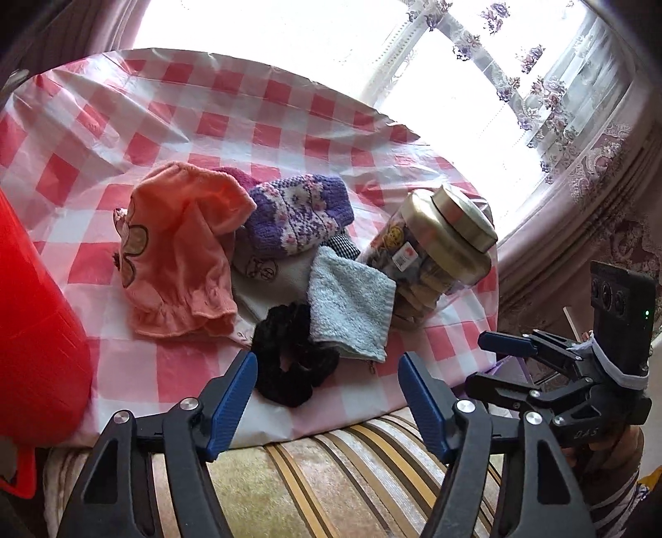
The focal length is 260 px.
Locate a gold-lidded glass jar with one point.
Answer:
[435,248]

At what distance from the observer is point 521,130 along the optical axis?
62.6cm

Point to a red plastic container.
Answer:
(33,331)

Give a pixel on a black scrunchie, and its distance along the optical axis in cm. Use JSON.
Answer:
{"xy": [290, 364], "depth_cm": 21.1}

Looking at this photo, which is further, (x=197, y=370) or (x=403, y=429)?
(x=403, y=429)

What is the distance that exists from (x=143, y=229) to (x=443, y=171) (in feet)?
1.996

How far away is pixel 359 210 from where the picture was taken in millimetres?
469

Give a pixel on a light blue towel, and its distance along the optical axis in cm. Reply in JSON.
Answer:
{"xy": [352, 302], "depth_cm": 25.7}

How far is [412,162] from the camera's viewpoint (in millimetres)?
551

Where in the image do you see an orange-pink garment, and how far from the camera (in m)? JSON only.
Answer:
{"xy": [178, 253], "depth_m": 0.185}

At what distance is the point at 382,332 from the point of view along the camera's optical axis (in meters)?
0.264

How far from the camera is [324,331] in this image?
0.215m

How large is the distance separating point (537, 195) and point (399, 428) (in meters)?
1.349

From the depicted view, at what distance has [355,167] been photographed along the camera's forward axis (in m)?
0.526

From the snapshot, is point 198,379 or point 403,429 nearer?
point 198,379

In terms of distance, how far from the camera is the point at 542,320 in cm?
135.6

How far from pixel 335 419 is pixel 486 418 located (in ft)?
0.609

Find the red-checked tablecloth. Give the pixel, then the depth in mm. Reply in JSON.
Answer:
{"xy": [207, 104], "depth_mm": 365}

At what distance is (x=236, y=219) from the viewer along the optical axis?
199mm

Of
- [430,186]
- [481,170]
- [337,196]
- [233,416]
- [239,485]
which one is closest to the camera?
[233,416]

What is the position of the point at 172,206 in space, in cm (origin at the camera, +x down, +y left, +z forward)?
(-6.0, 12.0, 16.7)

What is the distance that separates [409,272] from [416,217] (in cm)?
6.2

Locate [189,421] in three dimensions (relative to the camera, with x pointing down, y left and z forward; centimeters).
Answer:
(4.3, 4.3, 6.3)
